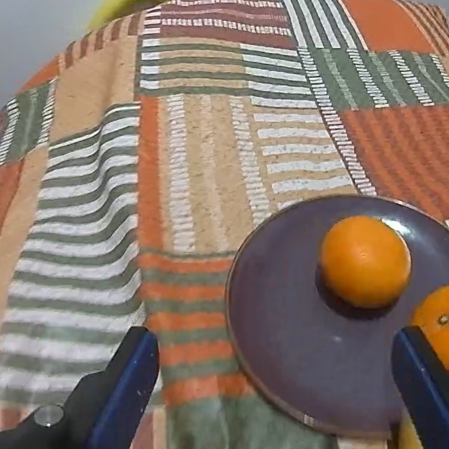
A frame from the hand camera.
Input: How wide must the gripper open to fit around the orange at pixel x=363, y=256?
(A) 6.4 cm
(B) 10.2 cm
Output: (A) 6.4 cm
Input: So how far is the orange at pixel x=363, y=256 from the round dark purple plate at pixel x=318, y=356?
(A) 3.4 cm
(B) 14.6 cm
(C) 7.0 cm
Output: (C) 7.0 cm
